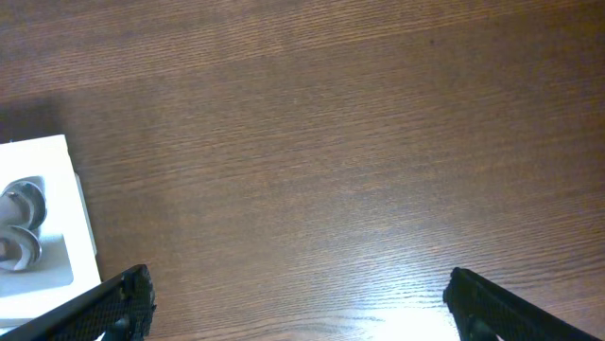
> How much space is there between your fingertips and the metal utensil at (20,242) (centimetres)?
28 cm from the fingertips.
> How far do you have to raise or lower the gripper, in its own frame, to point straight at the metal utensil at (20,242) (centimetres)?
Move 9 cm down.
